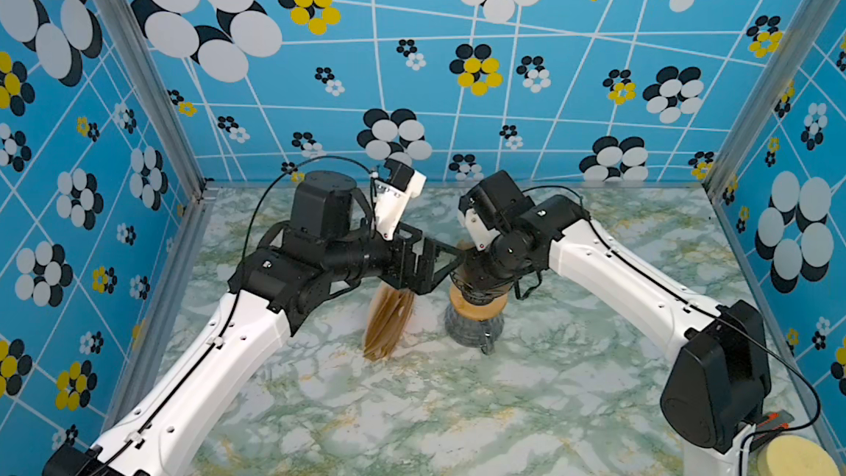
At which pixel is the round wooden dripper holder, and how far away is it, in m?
(478, 313), 0.904 m
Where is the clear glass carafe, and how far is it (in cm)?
(484, 334), 90.1 cm
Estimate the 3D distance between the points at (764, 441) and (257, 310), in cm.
81.5
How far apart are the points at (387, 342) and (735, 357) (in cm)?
53.8
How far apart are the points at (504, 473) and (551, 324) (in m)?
0.28
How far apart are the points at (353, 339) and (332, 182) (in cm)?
47.6
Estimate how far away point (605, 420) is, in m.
0.89
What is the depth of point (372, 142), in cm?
119.0
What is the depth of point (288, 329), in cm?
53.2
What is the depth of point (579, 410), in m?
0.90
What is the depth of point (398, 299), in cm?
94.7
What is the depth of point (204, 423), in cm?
46.2
